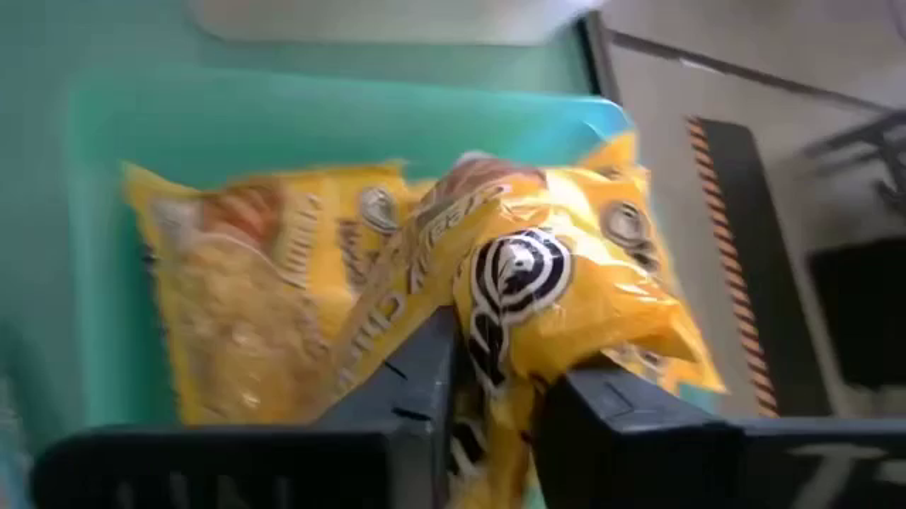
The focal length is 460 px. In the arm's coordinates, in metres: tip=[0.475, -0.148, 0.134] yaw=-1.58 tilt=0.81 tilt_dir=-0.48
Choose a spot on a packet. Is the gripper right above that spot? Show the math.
Packet: at (265, 245)
Spot straight below the gripper: (496, 333)
Gap right in the image ≈ -0.051 m
Gap up in the image ≈ 0.044 m
Image right, in the arm's axes = (cos(yaw), sin(yaw)) = (cos(-1.58), sin(-1.58)) = (-0.009, -1.000)
Image up, in the arm's axes = (-sin(yaw), cos(yaw)) = (1.000, -0.009)
Move = gap right × image right + gap up × image up = -0.051 × (-0.009, -1.000) + 0.044 × (1.000, -0.009) = (0.044, 0.051) m
Target = tip + move = (0.475, -0.148) + (0.044, 0.051) = (0.519, -0.097) m
Length of the move = √(0.044² + 0.051²) = 0.067 m
Lined up (within 0.02 m)? 0.067 ≥ 0.02, so no
